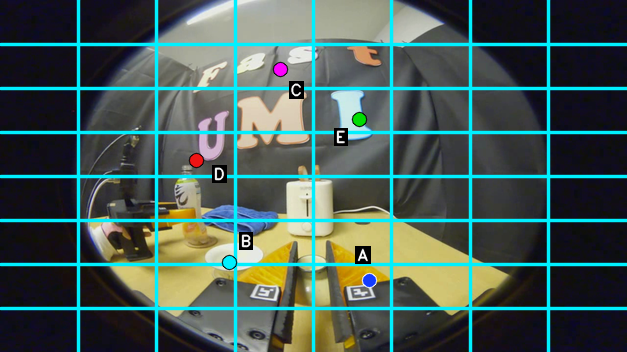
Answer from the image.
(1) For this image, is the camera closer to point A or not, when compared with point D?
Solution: yes
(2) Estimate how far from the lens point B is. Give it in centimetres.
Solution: 17.3 cm
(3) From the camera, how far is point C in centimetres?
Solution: 77.0 cm
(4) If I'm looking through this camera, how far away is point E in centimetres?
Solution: 70.6 cm
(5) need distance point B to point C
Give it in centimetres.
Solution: 112.5 cm
